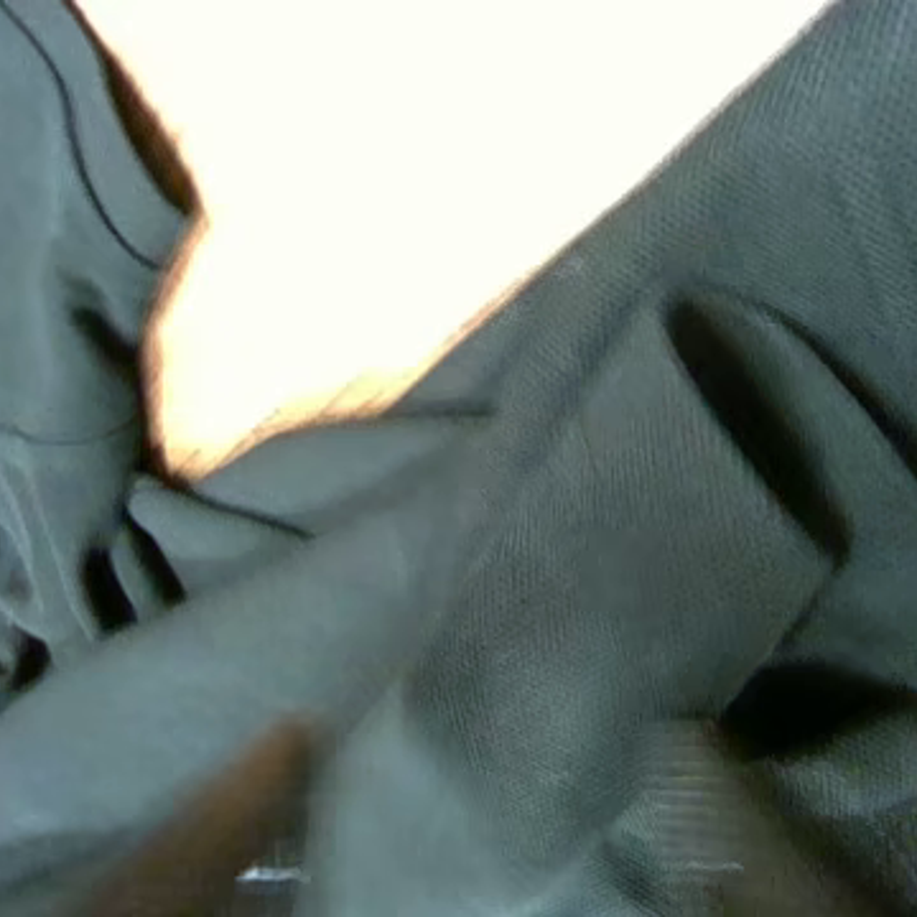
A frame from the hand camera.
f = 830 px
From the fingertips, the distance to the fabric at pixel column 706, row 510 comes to 1.6 inches.
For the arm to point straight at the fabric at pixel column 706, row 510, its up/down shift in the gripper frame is 0.8 inches up.
